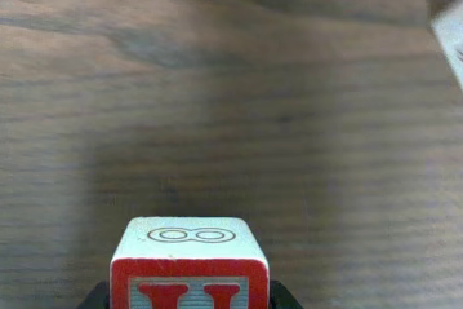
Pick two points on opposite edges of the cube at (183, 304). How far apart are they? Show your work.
True span ≈ 2.9 cm
Edge pixels: (110, 304), (267, 304)
Span in pixels = 267 - 110 = 157 px
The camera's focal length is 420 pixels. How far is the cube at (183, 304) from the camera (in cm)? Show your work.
Distance = focal length * true span / span in pixels = 420 * 2.9 / 157 = 7.8 cm
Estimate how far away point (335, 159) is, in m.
0.118
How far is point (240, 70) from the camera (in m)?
0.120
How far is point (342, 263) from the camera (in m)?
0.115
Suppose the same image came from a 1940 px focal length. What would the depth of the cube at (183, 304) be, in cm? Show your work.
Distance = focal length * true span / span in pixels = 1940 * 2.9 / 157 = 35.8 cm
